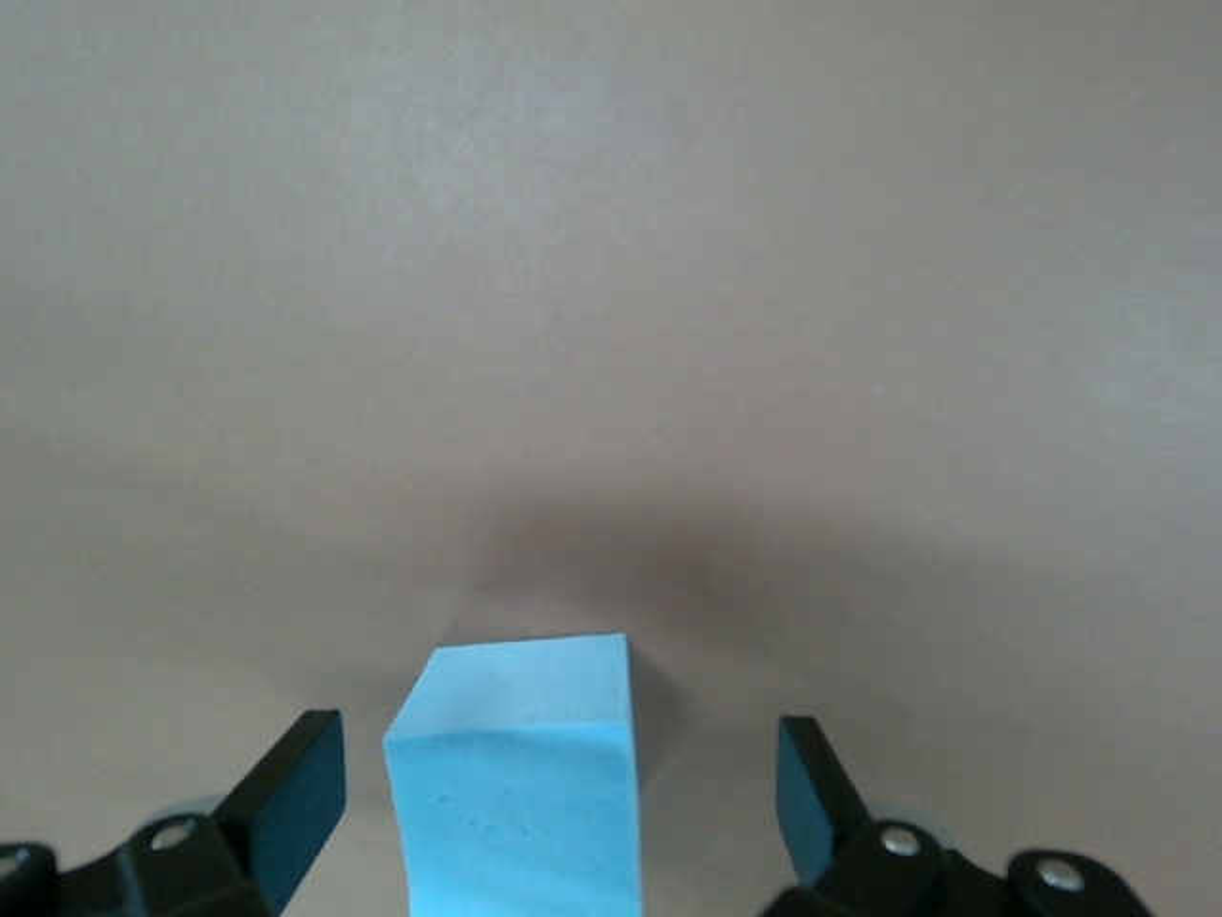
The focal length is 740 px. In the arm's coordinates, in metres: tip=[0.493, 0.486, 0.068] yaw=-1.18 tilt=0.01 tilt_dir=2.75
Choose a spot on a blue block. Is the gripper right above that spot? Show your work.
Blue block: pixel (516, 776)
Where the gripper would land: (582, 620)
Gap right in the image ≈ -0.014 m
Gap up in the image ≈ -0.017 m
Image right, in the arm's axes = (cos(yaw), sin(yaw)) = (cos(-1.18), sin(-1.18)) = (0.381, -0.925)
Image up, in the arm's axes = (-sin(yaw), cos(yaw)) = (0.925, 0.381)
Move = gap right * image right + gap up * image up = -0.014 * (0.381, -0.925) + (-0.017) * (0.925, 0.381) = (-0.021, 0.006) m
Goal = tip + move = (0.493, 0.486) + (-0.021, 0.006) = (0.472, 0.492) m
Length of the move = sqrt((-0.021)^2 + 0.006^2) = 0.022 m
Lined up (within 0.02 m)? 0.022 >= 0.02, so no
